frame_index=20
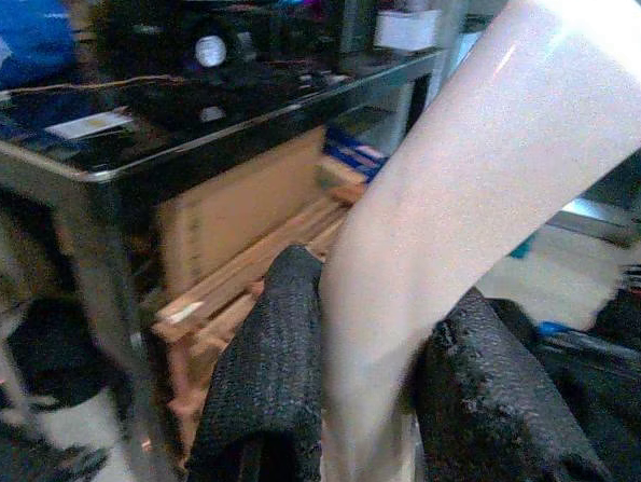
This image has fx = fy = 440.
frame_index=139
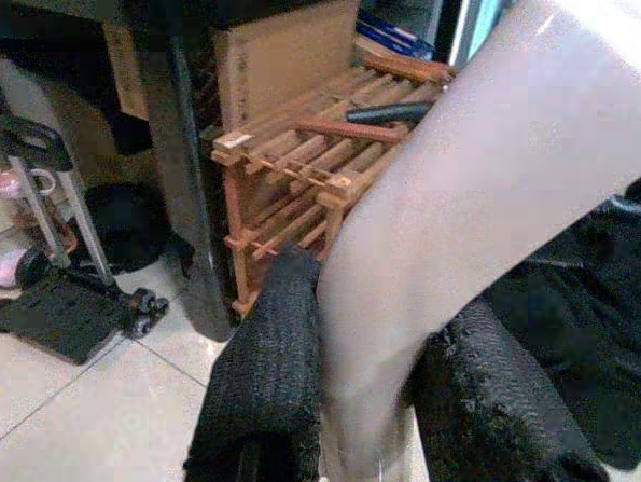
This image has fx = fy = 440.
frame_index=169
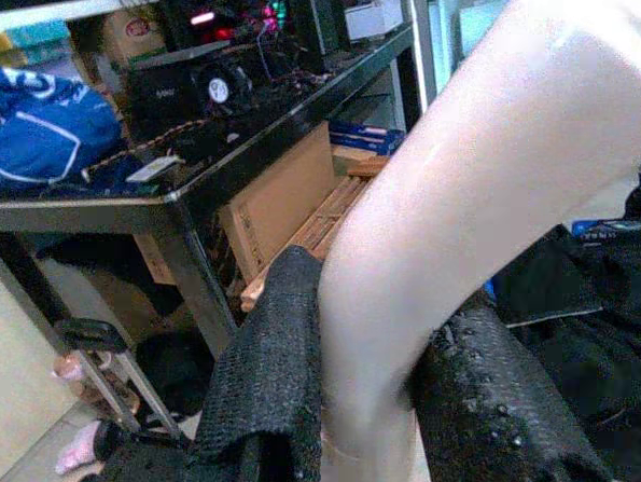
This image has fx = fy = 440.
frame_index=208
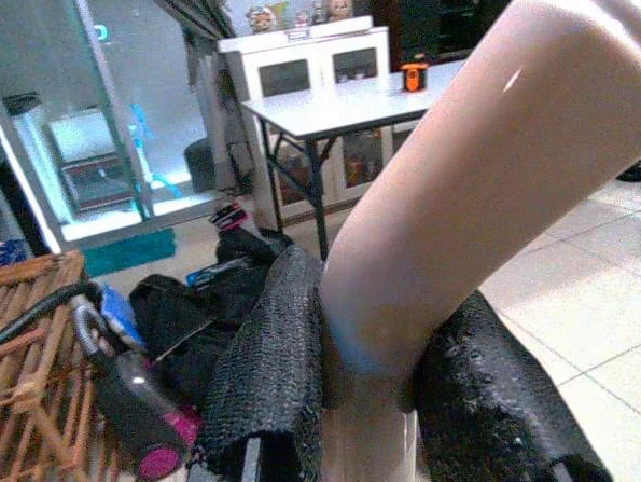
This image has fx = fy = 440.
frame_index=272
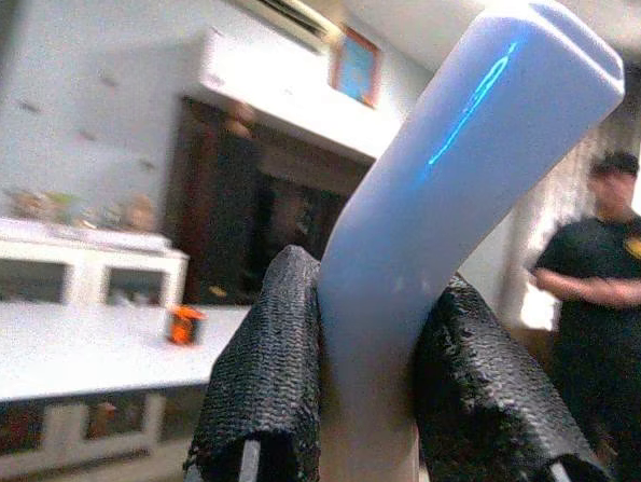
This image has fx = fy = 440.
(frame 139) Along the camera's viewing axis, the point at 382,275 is 6.4cm out.
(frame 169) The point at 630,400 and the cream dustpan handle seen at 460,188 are 75.6cm apart.
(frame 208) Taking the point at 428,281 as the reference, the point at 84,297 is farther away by 94.1cm.
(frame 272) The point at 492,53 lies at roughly 6.4cm from the camera.
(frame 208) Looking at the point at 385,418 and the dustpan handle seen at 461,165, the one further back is the point at 385,418.
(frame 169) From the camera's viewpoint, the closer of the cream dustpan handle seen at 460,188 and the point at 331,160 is the cream dustpan handle seen at 460,188.
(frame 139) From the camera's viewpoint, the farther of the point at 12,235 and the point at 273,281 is the point at 12,235.
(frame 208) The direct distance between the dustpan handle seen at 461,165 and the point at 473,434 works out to 3.5cm.
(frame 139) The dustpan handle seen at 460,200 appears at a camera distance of 5.8cm.
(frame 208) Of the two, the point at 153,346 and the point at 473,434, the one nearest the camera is the point at 473,434.
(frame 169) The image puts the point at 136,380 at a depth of 86.8cm.
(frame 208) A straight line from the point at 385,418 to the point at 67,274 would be 122.2cm long.
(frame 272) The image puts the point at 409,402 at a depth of 7.9cm.
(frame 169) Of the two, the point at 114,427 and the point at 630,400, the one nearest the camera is the point at 630,400.
